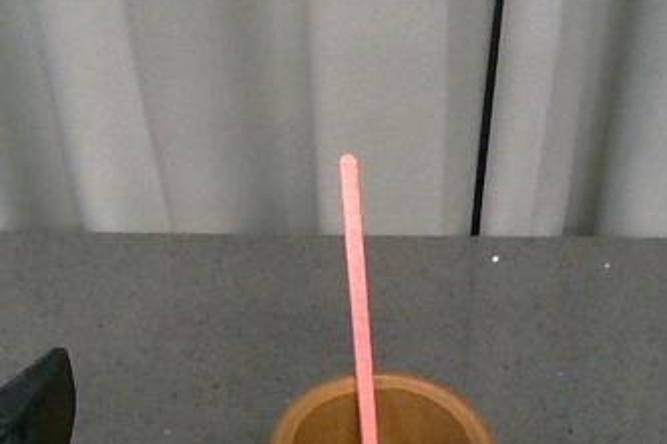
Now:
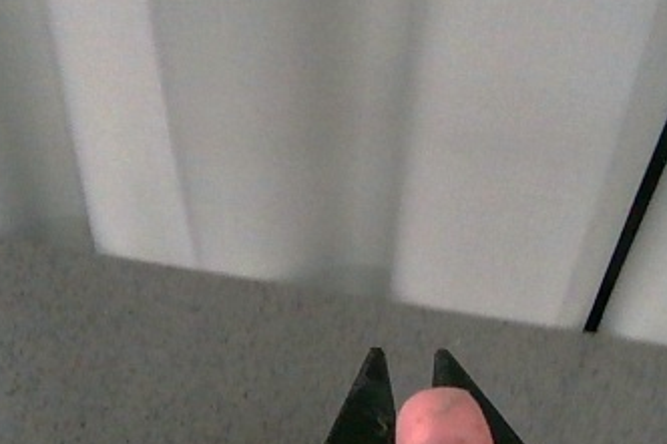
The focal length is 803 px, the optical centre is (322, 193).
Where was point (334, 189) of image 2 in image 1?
[269, 156]
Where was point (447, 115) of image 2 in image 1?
[337, 75]
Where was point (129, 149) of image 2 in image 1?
[118, 137]
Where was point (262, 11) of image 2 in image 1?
[205, 18]
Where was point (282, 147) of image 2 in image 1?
[228, 122]
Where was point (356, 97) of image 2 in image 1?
[276, 80]
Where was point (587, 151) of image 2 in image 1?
[432, 85]
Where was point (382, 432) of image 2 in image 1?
on the gripper
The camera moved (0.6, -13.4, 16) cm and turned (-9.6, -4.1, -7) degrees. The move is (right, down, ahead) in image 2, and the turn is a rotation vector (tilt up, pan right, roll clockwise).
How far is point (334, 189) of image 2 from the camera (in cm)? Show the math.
Same point in image 1: (269, 156)
Lens distortion: small
Without the rotation = (269, 156) rotated by (9.6, 4.1, 7) degrees = (339, 16)
Disparity in y = 16 - 189 = -173 px
Pixels from centre = 16 - 193 = -177 px
Depth = (focal length · move down - pixels from centre · move ahead) / disparity = (803 · (-13.4) - (-177) · 16) / (-173) = (-10760.2 - (-2832)) / (-173) = -7928.2 / (-173) = 45.8 cm
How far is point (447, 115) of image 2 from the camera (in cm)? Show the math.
Same point in image 1: (337, 75)
Lens distortion: small
Without the rotation = (337, 75) rotated by (9.6, 4.1, 7) degrees = (420, -61)
Disparity in y = -61 - 115 = -176 px
Pixels from centre = -61 - 193 = -254 px
Depth = (focal length · move down - pixels from centre · move ahead) / disparity = (803 · (-13.4) - (-254) · 16) / (-176) = (-10760.2 - (-4064)) / (-176) = -6696.2 / (-176) = 38.0 cm
